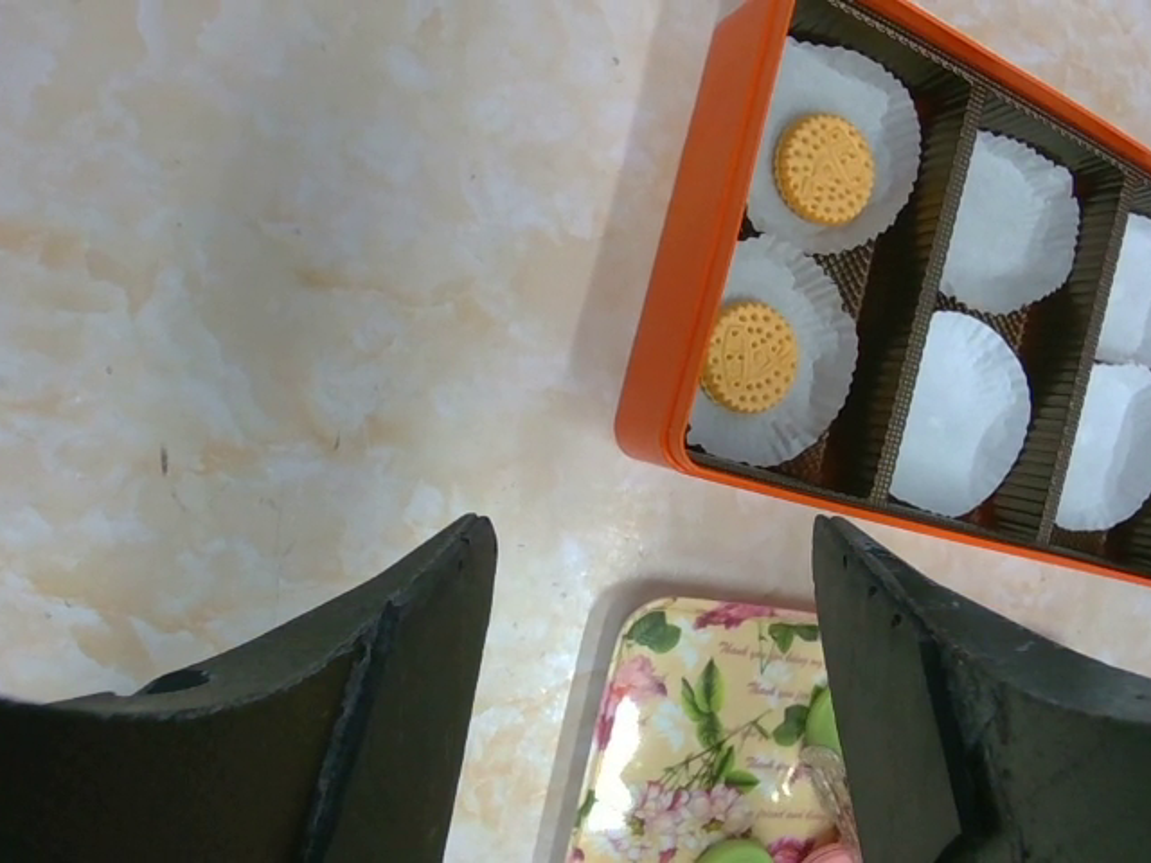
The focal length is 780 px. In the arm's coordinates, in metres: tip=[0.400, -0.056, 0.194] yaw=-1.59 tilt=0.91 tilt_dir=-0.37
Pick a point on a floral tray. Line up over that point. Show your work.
Floral tray: at (714, 682)
Where the gripper would land: (472, 468)
Offset right in the image ≈ 0.110 m
Offset up in the image ≈ -0.101 m
Image right, in the arm's axes = (cos(yaw), sin(yaw)) = (cos(-1.59), sin(-1.59)) = (-0.019, -1.000)
Image up, in the arm's axes = (-sin(yaw), cos(yaw)) = (1.000, -0.019)
Move = offset right × image right + offset up × image up = 0.110 × (-0.019, -1.000) + (-0.101) × (1.000, -0.019) = (-0.103, -0.108) m
New position = tip + move = (0.400, -0.056) + (-0.103, -0.108) = (0.297, -0.164) m
Distance to move = √((-0.103)² + (-0.108)²) = 0.149 m
Lined up before the move (within 0.02 m)? 0.149 ≥ 0.02, so no
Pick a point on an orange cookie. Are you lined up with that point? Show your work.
Orange cookie: at (752, 346)
Where the gripper would land: (472, 468)
Offset right in the image ≈ 0.116 m
Offset up in the image ≈ 0.051 m
Image right, in the arm's axes = (cos(yaw), sin(yaw)) = (cos(-1.59), sin(-1.59)) = (-0.019, -1.000)
Image up, in the arm's axes = (-sin(yaw), cos(yaw)) = (1.000, -0.019)
Move = offset right × image right + offset up × image up = 0.116 × (-0.019, -1.000) + 0.051 × (1.000, -0.019) = (0.049, -0.117) m
New position = tip + move = (0.400, -0.056) + (0.049, -0.117) = (0.449, -0.173) m
Distance to move = √(0.049² + (-0.117)²) = 0.127 m
Lined up (within 0.02 m)? 0.127 ≥ 0.02, so no
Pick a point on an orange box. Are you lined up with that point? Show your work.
Orange box: at (973, 94)
Where the gripper would land: (472, 468)
Offset right in the image ≈ 0.204 m
Offset up in the image ≈ 0.160 m
Image right, in the arm's axes = (cos(yaw), sin(yaw)) = (cos(-1.59), sin(-1.59)) = (-0.019, -1.000)
Image up, in the arm's axes = (-sin(yaw), cos(yaw)) = (1.000, -0.019)
Move = offset right × image right + offset up × image up = 0.204 × (-0.019, -1.000) + 0.160 × (1.000, -0.019) = (0.156, -0.207) m
New position = tip + move = (0.400, -0.056) + (0.156, -0.207) = (0.556, -0.263) m
Distance to move = √(0.156² + (-0.207)²) = 0.259 m
Lined up (within 0.02 m)? 0.259 ≥ 0.02, so no
